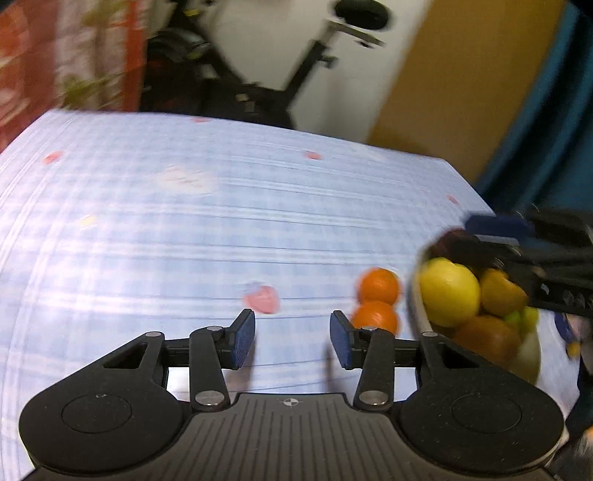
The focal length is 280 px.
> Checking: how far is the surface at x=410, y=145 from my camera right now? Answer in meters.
The surface at x=410, y=145 sits about 0.600 meters away.
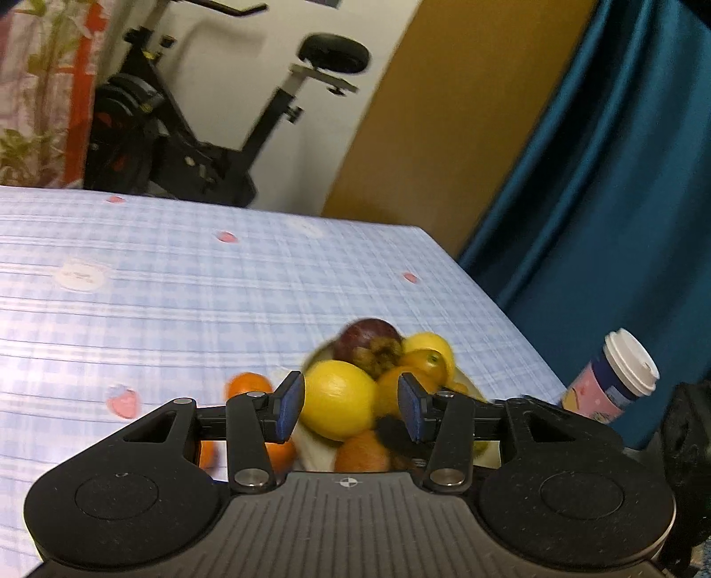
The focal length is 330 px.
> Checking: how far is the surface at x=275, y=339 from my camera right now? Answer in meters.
The surface at x=275, y=339 sits about 0.287 meters away.
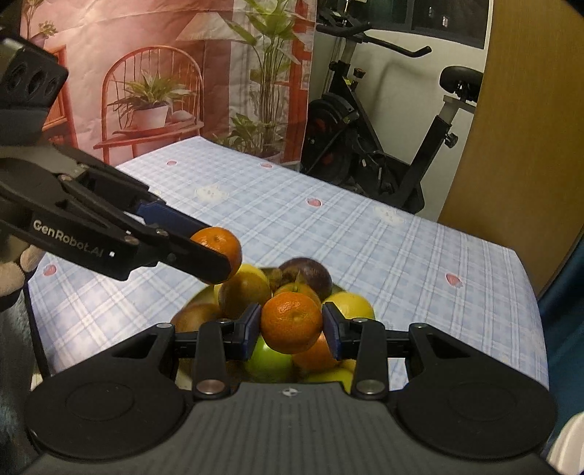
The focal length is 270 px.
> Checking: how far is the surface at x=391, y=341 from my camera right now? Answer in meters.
The surface at x=391, y=341 sits about 0.088 meters away.
